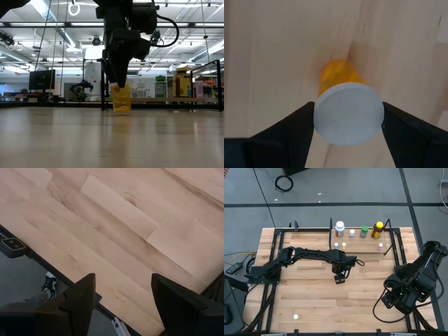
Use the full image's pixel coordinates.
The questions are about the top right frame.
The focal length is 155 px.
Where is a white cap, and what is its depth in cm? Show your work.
Position in the image: (348, 114)
Opposite edges: (313, 114), (384, 114)
Apparent size = 384 - 313 = 71 px
Real size ≈ 4.2 cm
Distance = focal length * real size / apparent size = 155 * 4.2 / 71 = 9.2 cm
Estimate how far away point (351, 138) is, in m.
0.094
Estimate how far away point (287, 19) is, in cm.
13.6
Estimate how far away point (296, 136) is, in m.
0.069
